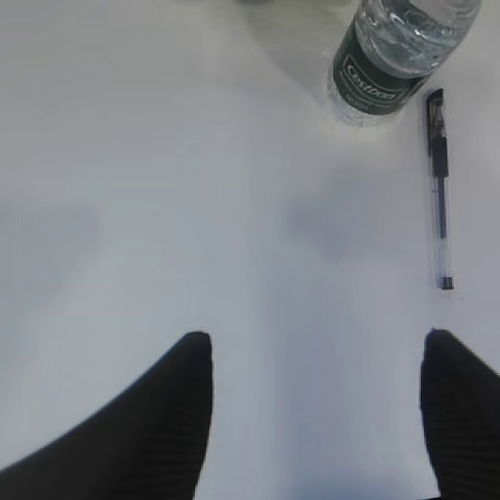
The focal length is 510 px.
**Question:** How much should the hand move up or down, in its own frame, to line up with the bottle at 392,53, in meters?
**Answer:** up: 0.063m

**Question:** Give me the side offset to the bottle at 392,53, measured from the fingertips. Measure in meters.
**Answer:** right: 0.043m

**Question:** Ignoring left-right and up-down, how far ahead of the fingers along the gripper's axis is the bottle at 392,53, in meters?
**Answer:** 0.203m

